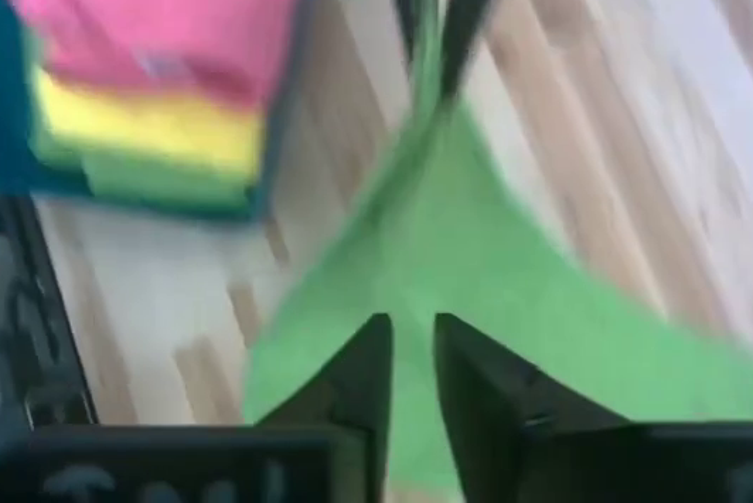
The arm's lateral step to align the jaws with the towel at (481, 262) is 6 centimetres to the right.
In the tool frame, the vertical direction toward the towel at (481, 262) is down.
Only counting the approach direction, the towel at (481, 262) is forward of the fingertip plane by 18 centimetres.
